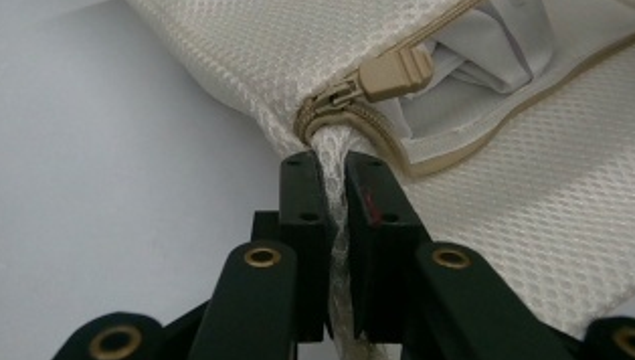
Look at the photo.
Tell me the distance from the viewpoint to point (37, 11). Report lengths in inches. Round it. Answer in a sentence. From where the picture was taken, point (37, 11) is about 12 inches away.
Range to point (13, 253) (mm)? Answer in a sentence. The depth of point (13, 253) is 161 millimetres.
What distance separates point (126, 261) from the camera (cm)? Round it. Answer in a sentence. Measured from the camera, point (126, 261) is 16 centimetres away.
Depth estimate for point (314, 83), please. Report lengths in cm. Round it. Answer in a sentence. From where the picture was taken, point (314, 83) is about 11 centimetres away.
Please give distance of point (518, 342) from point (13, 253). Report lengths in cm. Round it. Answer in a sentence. The distance from point (518, 342) to point (13, 253) is 18 centimetres.
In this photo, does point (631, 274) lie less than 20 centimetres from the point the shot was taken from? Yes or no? yes
